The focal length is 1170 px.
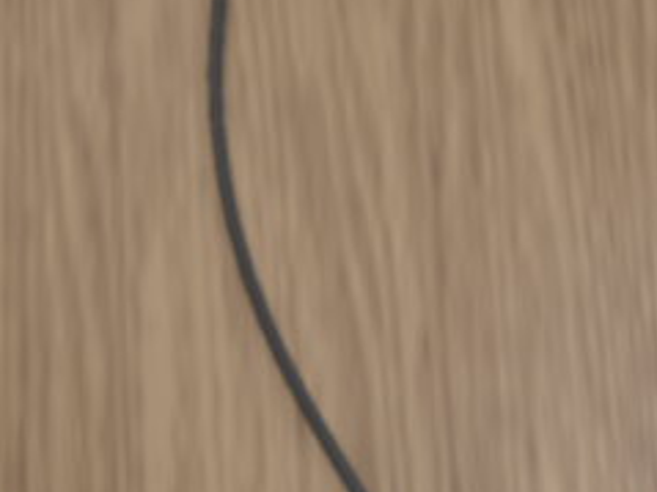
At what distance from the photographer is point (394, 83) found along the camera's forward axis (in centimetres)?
35.2

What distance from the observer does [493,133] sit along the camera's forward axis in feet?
1.150

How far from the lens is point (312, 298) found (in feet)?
1.134

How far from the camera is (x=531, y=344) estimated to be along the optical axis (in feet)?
1.128

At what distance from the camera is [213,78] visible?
1.143 feet

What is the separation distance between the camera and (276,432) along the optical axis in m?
0.342

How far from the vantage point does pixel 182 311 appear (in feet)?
1.134

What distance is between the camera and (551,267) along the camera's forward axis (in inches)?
13.63
